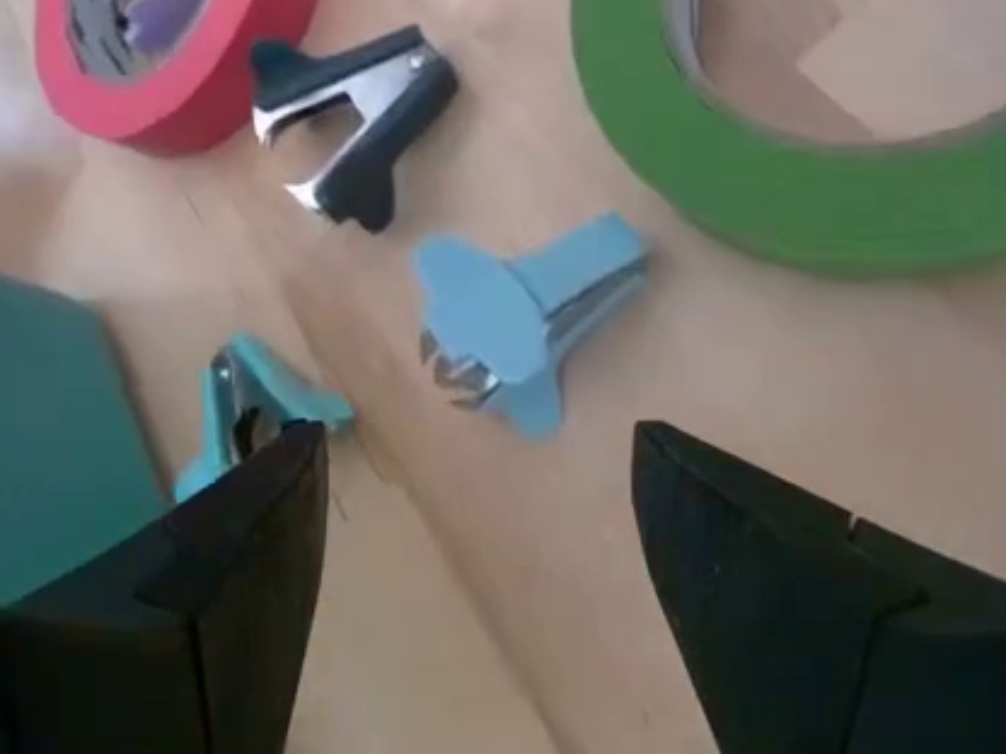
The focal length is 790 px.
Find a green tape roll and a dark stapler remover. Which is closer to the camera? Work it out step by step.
Green tape roll: pixel (954, 199), depth ≈ 13.0 cm
Dark stapler remover: pixel (390, 76), depth ≈ 21.0 cm
Compare the depths: 13.0 < 21.0
Closer: green tape roll
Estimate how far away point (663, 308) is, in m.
0.18
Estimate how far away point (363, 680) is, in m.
0.21
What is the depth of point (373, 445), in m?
0.22
